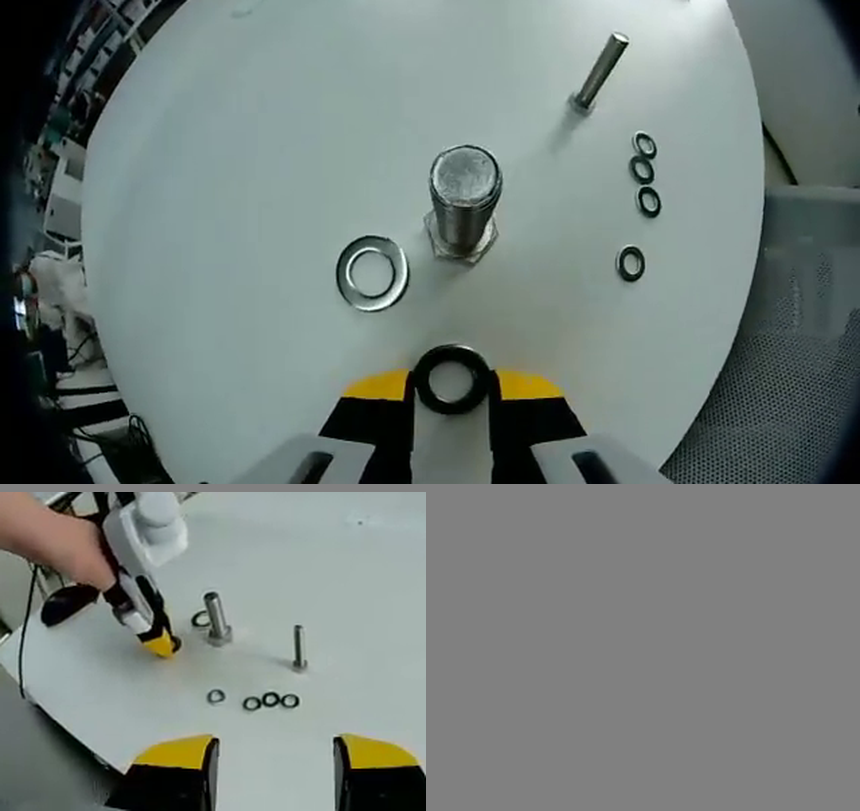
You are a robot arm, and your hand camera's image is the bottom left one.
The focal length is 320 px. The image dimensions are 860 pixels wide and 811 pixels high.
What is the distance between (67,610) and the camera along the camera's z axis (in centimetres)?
51.8

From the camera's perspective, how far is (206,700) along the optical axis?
0.348 m

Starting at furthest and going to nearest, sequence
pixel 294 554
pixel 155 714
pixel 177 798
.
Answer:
pixel 294 554 > pixel 155 714 > pixel 177 798

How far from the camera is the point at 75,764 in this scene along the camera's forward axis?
329 millimetres

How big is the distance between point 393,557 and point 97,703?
49.9 cm

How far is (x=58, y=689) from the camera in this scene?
1.328ft

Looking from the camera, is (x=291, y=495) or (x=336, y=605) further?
(x=291, y=495)

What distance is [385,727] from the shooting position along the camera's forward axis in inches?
10.70

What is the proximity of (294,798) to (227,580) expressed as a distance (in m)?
0.351

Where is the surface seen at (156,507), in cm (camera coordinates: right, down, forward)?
(-5.3, -12.4, 25.7)

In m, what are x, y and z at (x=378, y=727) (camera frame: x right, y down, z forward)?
(0.155, 0.079, 0.274)

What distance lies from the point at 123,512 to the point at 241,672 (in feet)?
0.703

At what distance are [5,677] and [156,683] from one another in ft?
0.953

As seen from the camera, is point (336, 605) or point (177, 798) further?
point (336, 605)

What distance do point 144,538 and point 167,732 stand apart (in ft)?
0.646

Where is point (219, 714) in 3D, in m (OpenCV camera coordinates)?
(0.005, 0.067, 0.331)

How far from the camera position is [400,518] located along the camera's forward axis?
1.777 feet

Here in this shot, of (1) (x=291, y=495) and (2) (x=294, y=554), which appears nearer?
(2) (x=294, y=554)

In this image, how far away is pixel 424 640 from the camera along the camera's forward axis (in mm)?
326

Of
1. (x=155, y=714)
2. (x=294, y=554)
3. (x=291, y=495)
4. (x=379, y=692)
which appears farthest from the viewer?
(x=291, y=495)

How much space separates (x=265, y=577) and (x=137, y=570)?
0.248 metres

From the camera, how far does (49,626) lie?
0.515 m

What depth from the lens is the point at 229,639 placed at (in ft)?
1.325
